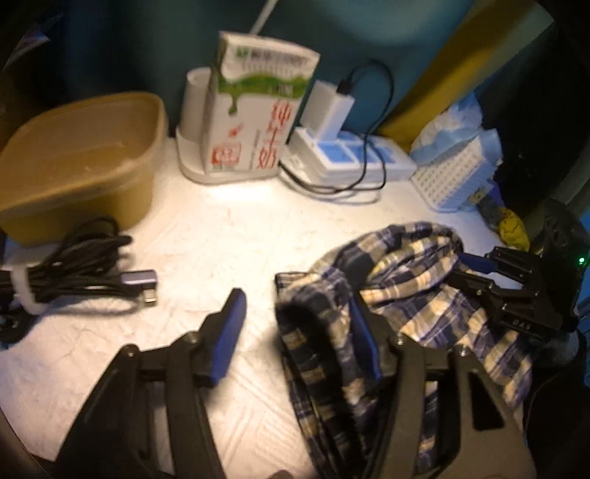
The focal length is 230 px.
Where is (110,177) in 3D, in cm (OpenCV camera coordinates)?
(-9.6, -3.3, 8.7)

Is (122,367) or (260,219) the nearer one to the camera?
(122,367)

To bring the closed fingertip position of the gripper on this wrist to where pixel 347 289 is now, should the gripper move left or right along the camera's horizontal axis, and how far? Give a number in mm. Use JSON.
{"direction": "right", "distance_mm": 28}

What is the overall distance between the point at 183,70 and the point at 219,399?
0.809 feet

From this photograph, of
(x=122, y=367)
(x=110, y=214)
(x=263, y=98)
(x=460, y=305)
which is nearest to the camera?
(x=122, y=367)

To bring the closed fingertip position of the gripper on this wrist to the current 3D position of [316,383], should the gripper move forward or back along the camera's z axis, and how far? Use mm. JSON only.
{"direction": "back", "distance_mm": 29}

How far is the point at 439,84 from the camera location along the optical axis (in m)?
0.19

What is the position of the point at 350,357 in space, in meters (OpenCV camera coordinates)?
(0.026, 0.052, 0.087)

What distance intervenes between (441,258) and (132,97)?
29.5 centimetres

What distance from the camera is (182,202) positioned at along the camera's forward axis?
0.518 feet

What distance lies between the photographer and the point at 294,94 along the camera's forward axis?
0.14 metres

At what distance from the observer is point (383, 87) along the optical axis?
0.19 m

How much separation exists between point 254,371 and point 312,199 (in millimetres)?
152

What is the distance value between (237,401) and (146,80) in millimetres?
257

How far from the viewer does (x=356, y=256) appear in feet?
0.39

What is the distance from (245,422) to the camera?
9.4 centimetres

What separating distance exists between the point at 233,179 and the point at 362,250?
0.401ft

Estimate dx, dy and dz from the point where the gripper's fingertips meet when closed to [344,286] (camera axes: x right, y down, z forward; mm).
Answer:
(26, -11, -21)

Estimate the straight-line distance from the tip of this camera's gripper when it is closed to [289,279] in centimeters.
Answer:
1.6

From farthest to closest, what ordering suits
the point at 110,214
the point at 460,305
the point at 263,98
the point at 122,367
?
the point at 460,305 > the point at 263,98 > the point at 110,214 > the point at 122,367

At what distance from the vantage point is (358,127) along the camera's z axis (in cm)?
25.4

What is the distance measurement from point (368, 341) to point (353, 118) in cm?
24.7

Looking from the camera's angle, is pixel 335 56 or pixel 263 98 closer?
pixel 263 98

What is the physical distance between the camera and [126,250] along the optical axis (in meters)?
0.12

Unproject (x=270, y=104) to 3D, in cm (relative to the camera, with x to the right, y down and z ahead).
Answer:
(-1.5, -9.4, 13.7)

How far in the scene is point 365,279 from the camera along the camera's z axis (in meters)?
0.12

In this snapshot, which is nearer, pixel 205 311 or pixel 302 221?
pixel 205 311
